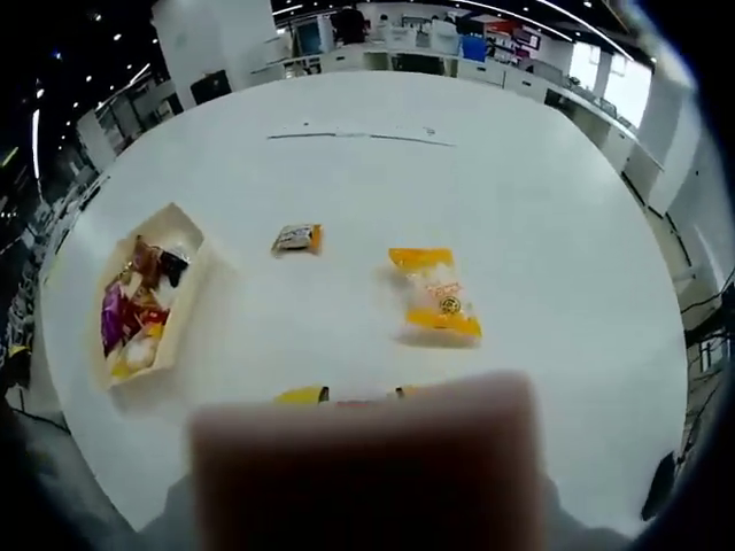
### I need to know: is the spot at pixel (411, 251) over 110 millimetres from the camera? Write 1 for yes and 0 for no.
1

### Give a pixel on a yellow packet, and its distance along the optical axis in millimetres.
(436, 295), 146 millimetres

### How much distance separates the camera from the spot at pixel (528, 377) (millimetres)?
~125 millimetres

